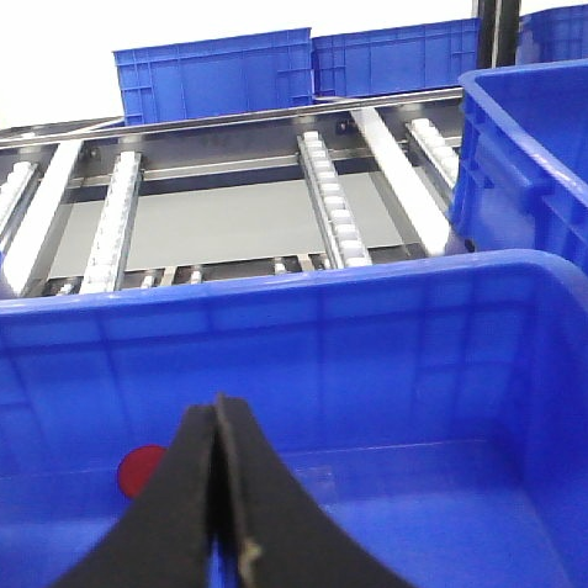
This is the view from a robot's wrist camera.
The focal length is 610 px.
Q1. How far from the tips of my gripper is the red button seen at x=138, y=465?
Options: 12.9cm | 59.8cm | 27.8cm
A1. 27.8cm

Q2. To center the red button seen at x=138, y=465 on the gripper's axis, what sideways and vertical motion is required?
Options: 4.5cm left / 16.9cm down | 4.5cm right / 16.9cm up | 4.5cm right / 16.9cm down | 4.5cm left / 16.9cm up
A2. 4.5cm left / 16.9cm down

